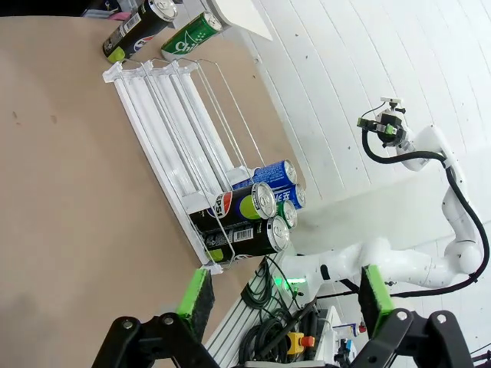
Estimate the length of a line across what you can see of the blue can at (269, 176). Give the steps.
True span: about 13.6 cm
Edge pixels: (232, 186), (295, 170)
Span in pixels = sqrt((295 - 232)^2 + (186 - 170)^2) = 65 px
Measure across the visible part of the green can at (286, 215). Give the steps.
True span: about 4.7 cm
Edge pixels: (283, 201), (290, 228)
Span in pixels = sqrt((290 - 283)^2 + (228 - 201)^2) = 28 px
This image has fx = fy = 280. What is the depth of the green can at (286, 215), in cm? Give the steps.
Depth = focal length * true span / span in pixels = 280 * 4.7 / 28 = 47.0 cm
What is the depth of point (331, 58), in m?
1.704
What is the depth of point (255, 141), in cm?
77.1
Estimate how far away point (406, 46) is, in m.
1.478
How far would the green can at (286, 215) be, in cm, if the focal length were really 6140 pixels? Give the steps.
Depth = focal length * true span / span in pixels = 6140 * 4.7 / 28 = 1030.6 cm
